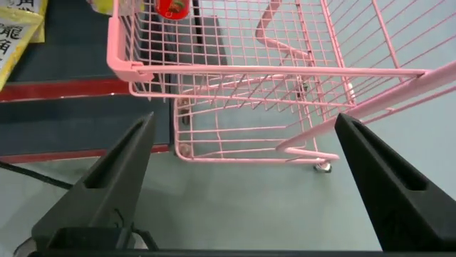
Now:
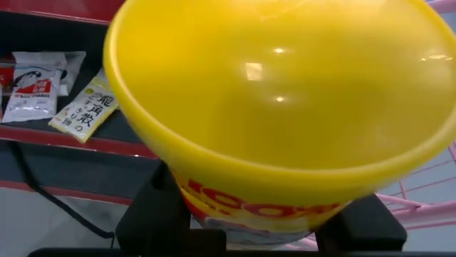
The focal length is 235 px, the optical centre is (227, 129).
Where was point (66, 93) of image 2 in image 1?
out of view
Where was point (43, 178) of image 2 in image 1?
out of view
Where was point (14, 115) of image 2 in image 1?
out of view
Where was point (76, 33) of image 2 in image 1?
out of view
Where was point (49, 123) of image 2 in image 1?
out of view
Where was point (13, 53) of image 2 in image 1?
out of view
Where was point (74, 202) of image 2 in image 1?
[40, 166]
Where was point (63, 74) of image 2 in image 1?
out of view
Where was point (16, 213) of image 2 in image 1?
out of view
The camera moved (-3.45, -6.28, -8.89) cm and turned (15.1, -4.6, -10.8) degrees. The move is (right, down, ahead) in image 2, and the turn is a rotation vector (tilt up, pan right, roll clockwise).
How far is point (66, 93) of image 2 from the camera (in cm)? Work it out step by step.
In image 1: out of view, so can't triangulate
Depth ≈ 67.3 cm
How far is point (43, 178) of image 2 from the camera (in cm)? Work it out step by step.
In image 1: out of view, so can't triangulate
Depth ≈ 95.6 cm
